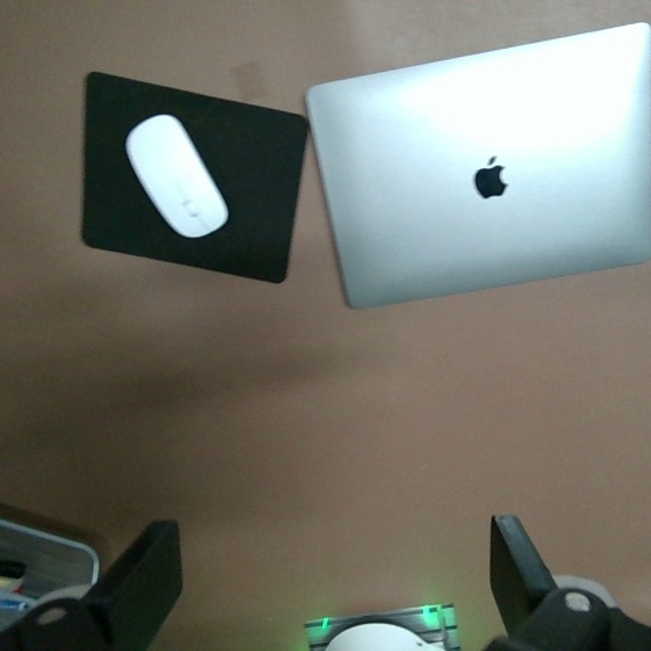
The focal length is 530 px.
Measured from the fingertips in the gripper frame, the silver-grey laptop seen at 490,163 lies 11.9 centimetres right, 18.8 centimetres up and 33.7 centimetres forward.
